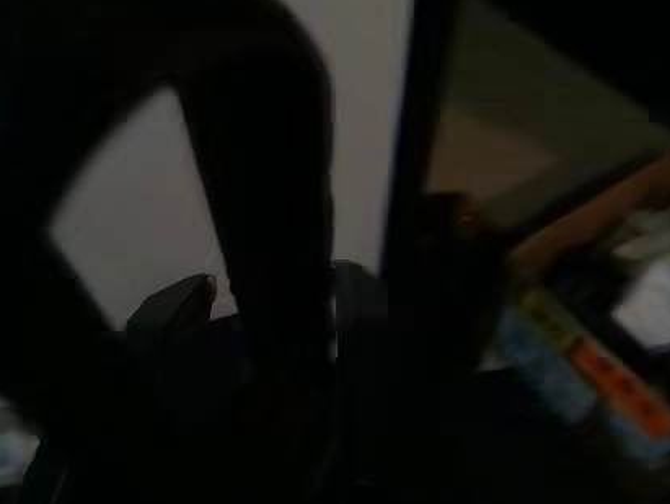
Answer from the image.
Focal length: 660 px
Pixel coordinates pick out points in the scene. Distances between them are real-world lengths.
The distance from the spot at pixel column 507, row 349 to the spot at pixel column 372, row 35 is 49.6 centimeters.
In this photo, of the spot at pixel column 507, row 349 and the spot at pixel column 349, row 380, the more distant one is the spot at pixel column 507, row 349.
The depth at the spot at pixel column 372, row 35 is 45.0 centimeters.
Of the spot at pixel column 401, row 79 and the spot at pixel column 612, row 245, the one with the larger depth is the spot at pixel column 612, row 245.
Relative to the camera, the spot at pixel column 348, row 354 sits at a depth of 7.9 centimeters.
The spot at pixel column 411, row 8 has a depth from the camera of 43.2 centimeters.
